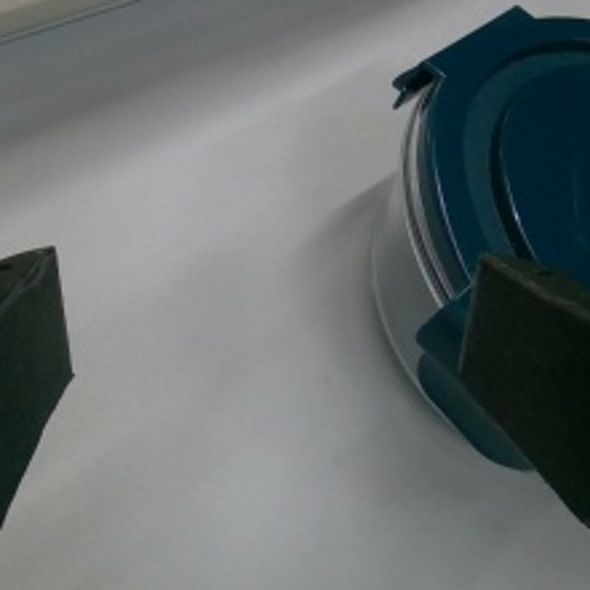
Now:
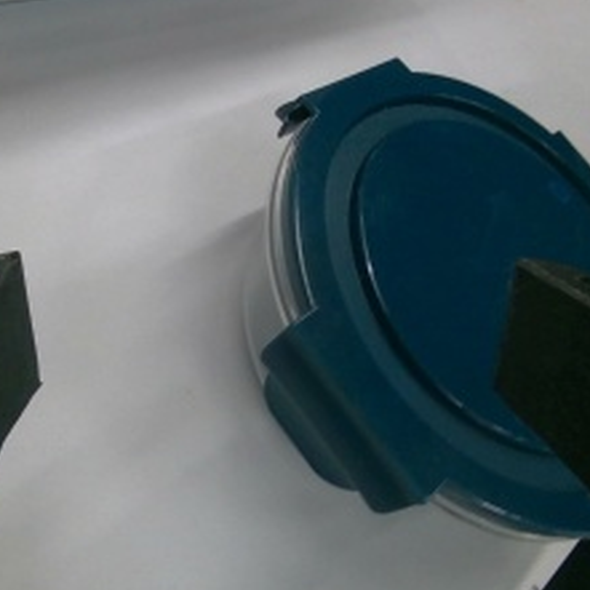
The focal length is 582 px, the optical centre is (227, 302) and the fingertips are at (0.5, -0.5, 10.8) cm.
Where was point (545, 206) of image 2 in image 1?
out of view
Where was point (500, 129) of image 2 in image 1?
out of view
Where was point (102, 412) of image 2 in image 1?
[240, 404]
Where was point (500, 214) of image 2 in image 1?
out of view
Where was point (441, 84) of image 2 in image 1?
[571, 26]
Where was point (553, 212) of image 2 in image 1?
out of view
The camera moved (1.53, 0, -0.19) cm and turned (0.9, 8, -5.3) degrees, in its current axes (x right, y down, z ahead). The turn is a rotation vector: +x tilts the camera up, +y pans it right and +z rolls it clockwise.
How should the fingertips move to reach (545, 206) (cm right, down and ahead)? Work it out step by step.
Match in image 1: out of view, so can't triangulate
Estimated depth ~ 18.9 cm
Right of the camera = (x - centre x) * depth / focal length = (545 - 227) * 18.9 / 582 = 10.3 cm
Down from the camera = (y - centre y) * depth / focal length = (206 - 302) * 18.9 / 582 = -3.1 cm
From the fingertips = (right, down, depth) - fingertips = (10.3, -3.1, 18.9) - (0.5, -0.5, 10.8) = (9.8, -2.6, 8.1) cm
If I closed now, would that point be between the fingertips? no
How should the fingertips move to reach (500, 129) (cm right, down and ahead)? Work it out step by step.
Match in image 1: out of view, so can't triangulate
Estimated depth ~ 19.9 cm
Right of the camera = (x - centre x) * depth / focal length = (500 - 227) * 19.9 / 582 = 9.3 cm
Down from the camera = (y - centre y) * depth / focal length = (129 - 302) * 19.9 / 582 = -5.9 cm
From the fingertips = (right, down, depth) - fingertips = (9.3, -5.9, 19.9) - (0.5, -0.5, 10.8) = (8.8, -5.4, 9.1) cm
If I closed now, would that point be between the fingertips? no
